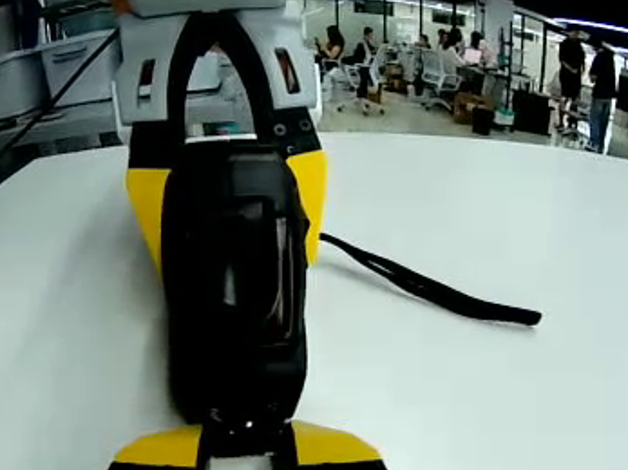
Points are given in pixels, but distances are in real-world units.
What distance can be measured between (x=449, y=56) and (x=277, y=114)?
5.03 meters

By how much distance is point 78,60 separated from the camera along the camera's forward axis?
0.95m

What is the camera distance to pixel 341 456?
0.08 m

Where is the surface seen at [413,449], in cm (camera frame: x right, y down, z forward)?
(3.8, 7.5, 11.7)

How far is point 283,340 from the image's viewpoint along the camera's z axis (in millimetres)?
108

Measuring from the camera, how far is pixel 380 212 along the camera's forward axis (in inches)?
11.16

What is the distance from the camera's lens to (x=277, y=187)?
112 millimetres

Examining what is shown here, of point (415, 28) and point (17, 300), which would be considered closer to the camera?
point (17, 300)

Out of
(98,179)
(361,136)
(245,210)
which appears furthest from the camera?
(361,136)

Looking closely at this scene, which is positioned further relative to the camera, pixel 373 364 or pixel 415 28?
pixel 415 28

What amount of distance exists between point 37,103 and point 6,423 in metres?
1.37

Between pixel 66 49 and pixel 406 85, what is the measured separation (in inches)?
191.41

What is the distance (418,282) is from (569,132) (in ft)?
17.68

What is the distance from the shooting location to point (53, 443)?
0.10m

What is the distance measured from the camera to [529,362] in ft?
0.50

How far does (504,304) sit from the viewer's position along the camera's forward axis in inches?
7.55

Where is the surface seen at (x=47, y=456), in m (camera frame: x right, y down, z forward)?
(-0.092, 0.081, 0.095)

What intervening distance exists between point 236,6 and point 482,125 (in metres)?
4.34

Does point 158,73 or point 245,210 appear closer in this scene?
point 245,210

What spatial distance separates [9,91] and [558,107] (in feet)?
17.91

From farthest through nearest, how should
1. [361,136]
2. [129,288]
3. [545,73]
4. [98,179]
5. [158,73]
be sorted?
[545,73]
[361,136]
[98,179]
[129,288]
[158,73]

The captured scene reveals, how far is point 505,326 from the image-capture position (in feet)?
0.58

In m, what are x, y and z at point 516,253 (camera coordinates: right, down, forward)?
(0.142, 0.012, 0.240)
